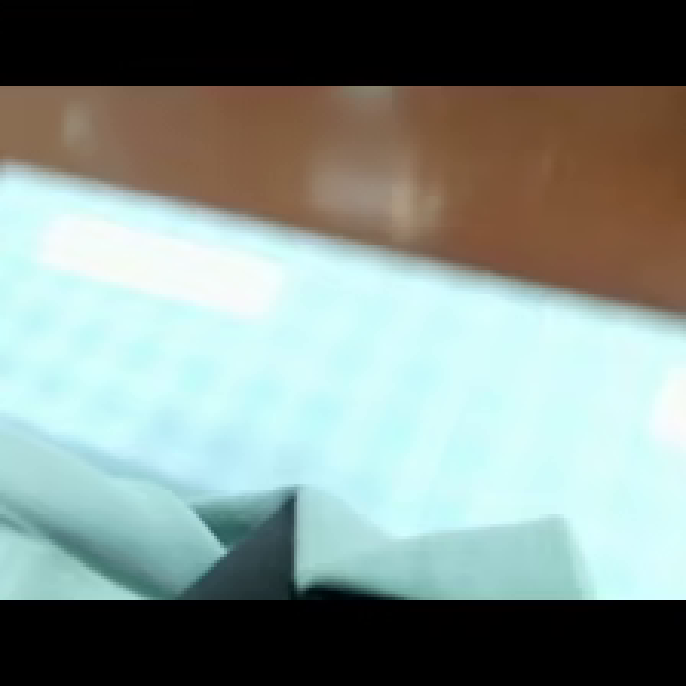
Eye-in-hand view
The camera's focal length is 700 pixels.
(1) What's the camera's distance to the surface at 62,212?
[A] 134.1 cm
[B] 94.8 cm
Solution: [B]
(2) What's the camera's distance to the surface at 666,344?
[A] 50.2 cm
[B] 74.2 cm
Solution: [B]
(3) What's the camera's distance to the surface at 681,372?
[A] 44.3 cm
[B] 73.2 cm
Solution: [B]
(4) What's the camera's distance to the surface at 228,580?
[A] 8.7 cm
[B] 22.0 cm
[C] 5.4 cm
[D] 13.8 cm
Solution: [D]
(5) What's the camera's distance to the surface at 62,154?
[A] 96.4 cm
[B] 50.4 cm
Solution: [A]
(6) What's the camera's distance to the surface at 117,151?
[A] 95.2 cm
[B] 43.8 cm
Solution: [A]
